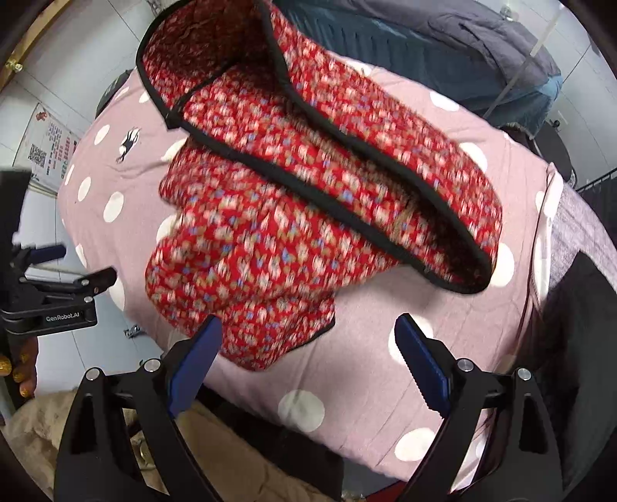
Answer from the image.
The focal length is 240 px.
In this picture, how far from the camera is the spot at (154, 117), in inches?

Its depth is about 13.5 in.

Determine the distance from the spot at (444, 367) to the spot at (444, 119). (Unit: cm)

Approximately 36.2 cm.

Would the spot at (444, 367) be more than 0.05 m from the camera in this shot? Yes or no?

yes

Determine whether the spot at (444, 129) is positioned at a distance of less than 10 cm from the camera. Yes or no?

no

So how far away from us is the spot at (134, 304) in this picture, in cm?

28.5 cm, roughly.

